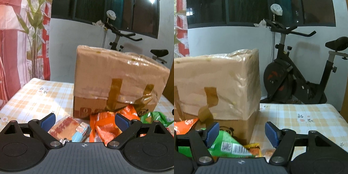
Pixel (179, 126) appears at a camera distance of 20.6 cm.
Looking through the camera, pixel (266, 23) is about 128.6 cm away.
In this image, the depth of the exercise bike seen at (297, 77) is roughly 120.0 cm.
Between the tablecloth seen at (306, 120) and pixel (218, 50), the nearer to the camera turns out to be the tablecloth seen at (306, 120).
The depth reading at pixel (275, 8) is 151.2 cm.
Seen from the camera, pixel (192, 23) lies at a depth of 111.1 cm.
